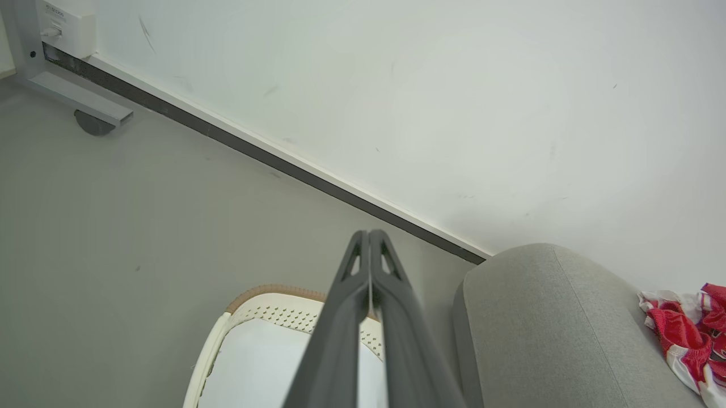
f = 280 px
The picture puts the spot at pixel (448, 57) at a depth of 55.0 cm.
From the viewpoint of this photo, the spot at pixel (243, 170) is 69.9 cm away.
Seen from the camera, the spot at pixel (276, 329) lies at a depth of 45.2 cm.
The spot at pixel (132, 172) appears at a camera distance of 54.5 cm.
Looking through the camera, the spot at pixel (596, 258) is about 91.2 cm away.
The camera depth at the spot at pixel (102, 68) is 58.7 cm.
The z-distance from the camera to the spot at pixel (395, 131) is 66.6 cm.
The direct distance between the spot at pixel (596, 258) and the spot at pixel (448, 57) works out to 85.0 cm.
